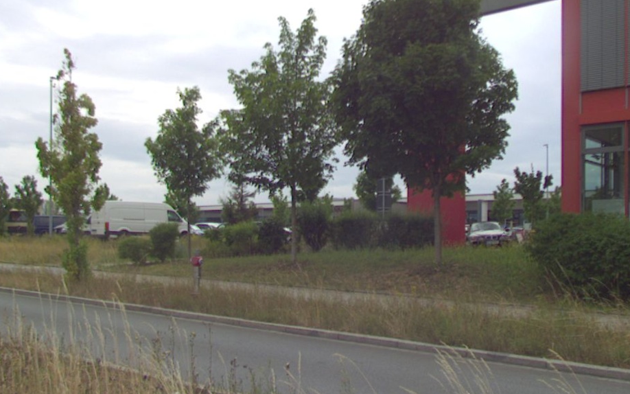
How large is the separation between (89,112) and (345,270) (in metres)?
8.50

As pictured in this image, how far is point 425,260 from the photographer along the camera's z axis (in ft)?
67.8

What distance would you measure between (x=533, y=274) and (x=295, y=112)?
8861mm

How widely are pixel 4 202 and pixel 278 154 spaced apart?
37262mm

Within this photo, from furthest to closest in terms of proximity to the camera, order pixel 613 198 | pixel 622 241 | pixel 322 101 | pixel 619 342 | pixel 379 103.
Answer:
1. pixel 613 198
2. pixel 322 101
3. pixel 379 103
4. pixel 622 241
5. pixel 619 342

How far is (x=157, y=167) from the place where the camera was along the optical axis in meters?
25.1

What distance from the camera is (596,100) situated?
23.4 meters

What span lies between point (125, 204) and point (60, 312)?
2859 centimetres

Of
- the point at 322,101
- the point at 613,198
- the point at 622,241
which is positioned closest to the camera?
the point at 622,241

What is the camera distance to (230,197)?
3544cm

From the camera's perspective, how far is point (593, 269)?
1500cm

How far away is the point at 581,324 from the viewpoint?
35.5 feet

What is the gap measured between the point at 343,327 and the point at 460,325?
2070 mm

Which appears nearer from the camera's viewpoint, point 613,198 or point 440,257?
point 440,257

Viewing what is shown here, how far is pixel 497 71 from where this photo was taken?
724 inches

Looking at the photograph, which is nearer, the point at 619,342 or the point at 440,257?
the point at 619,342

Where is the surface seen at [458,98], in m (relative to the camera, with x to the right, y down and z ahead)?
(3.45, -2.31, 16.80)

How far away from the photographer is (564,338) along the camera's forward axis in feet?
29.4

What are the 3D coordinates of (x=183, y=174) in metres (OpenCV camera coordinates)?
(-5.06, -0.84, 26.17)

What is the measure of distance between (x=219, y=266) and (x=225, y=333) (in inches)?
493

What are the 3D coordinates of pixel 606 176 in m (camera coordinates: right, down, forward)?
(11.55, -0.77, 27.69)

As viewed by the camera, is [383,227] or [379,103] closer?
[379,103]

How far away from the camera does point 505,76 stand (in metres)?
17.8
